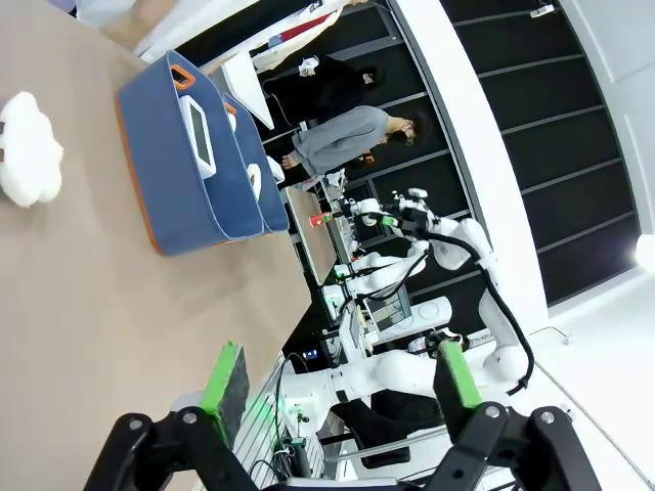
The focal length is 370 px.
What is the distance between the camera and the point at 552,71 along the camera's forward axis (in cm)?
376.4

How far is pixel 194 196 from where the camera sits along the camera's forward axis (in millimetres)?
409

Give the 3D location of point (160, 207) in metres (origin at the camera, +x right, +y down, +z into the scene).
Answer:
(-0.204, -0.054, 0.421)

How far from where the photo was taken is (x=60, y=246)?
27.5 cm

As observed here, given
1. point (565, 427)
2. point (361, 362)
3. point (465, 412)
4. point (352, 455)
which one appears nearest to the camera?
point (565, 427)

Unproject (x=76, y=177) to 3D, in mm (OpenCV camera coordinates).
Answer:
(-259, -76, 318)

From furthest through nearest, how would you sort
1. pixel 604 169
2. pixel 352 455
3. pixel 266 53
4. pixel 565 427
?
pixel 604 169, pixel 266 53, pixel 352 455, pixel 565 427

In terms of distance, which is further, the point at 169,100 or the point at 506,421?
the point at 169,100

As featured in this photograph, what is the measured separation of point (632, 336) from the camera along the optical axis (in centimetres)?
287.7

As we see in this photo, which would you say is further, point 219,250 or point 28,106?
point 219,250

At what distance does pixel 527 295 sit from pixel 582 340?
943 mm

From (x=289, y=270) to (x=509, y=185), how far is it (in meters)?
3.83

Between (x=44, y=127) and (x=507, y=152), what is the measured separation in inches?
179.41

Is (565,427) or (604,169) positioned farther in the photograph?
(604,169)

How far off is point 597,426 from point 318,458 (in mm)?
2512

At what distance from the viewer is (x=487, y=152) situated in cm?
399.2

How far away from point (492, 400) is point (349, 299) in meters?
2.08

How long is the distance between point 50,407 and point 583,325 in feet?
15.54

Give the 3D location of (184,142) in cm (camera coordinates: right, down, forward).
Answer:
(-16.8, -12.8, 40.3)

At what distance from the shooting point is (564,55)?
3707mm

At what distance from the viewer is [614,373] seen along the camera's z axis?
2568 mm

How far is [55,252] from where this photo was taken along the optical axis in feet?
0.87

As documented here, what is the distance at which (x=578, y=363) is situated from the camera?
3.01m
